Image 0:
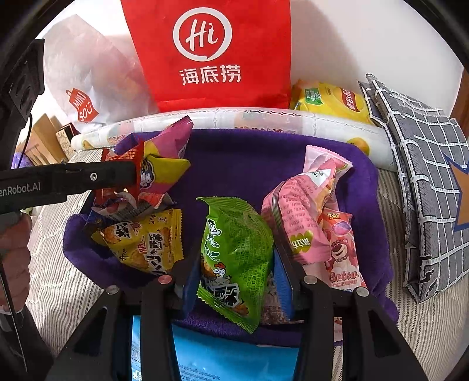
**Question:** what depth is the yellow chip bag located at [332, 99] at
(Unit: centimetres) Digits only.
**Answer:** 23

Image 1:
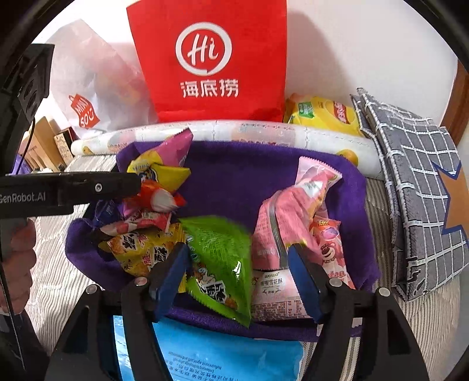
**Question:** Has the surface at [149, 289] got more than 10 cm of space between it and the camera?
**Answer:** Nope

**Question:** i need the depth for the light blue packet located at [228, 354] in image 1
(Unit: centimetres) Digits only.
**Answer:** 8

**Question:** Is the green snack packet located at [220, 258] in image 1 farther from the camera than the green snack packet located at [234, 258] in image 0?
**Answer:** Yep

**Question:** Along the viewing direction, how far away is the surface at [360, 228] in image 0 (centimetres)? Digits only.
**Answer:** 14

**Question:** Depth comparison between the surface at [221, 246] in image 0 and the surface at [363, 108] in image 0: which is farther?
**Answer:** surface at [363, 108] in image 0

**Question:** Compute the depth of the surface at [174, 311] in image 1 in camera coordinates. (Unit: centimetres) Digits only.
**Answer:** 11

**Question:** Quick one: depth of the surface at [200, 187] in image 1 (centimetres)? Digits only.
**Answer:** 23

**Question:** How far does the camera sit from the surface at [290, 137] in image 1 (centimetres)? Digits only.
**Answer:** 22

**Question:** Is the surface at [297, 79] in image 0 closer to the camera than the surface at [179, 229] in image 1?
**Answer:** Nope

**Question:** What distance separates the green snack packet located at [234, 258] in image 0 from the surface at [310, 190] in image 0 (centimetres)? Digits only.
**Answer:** 8

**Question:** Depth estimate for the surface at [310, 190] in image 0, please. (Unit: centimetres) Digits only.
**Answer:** 13

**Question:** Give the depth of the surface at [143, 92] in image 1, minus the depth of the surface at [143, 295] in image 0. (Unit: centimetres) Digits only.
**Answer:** 21

